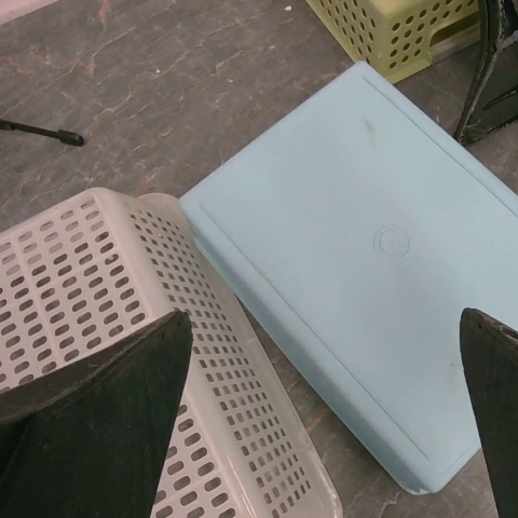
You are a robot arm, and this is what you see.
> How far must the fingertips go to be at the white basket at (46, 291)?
9.7 inches
